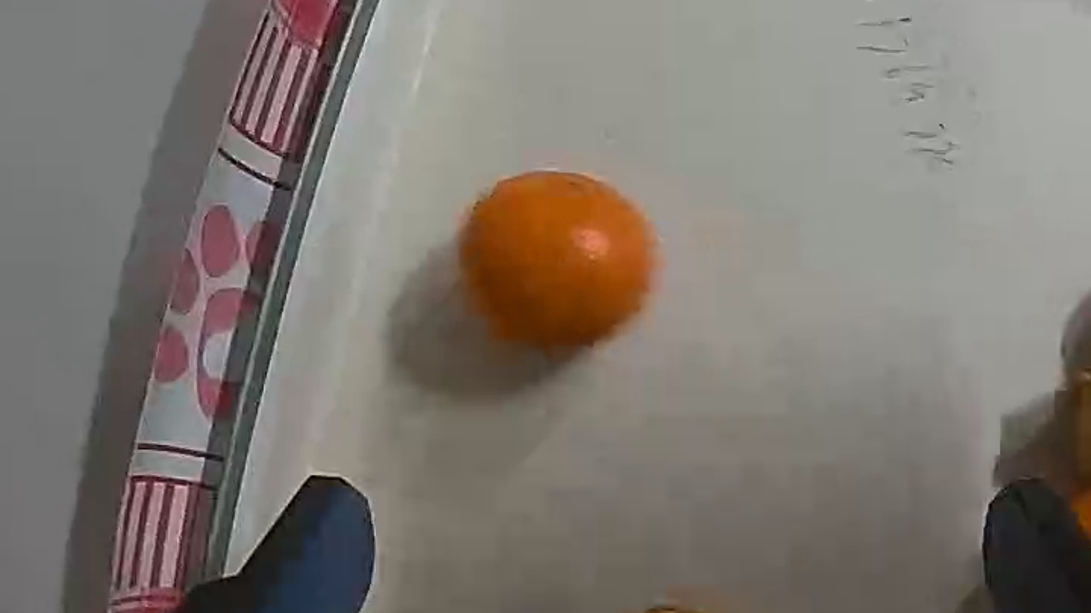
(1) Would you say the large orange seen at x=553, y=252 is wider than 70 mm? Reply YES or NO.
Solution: NO
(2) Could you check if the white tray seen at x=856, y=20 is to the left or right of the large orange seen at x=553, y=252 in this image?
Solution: Right
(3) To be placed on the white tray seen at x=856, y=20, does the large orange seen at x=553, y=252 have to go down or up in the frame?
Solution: Up
